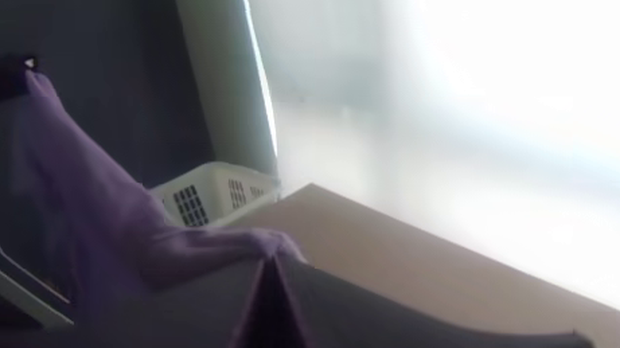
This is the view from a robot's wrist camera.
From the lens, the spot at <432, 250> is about 90.5 centimetres away.
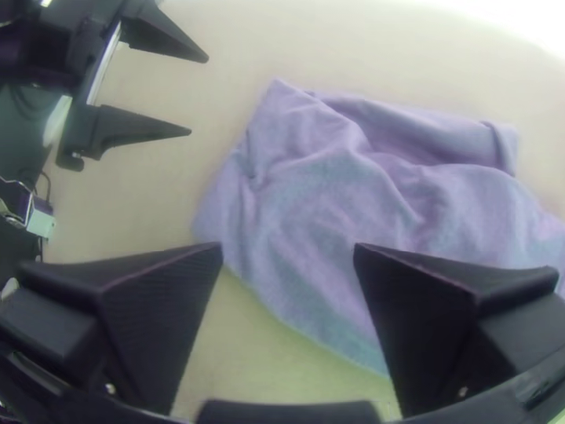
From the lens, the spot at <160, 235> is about 28.1 centimetres away.
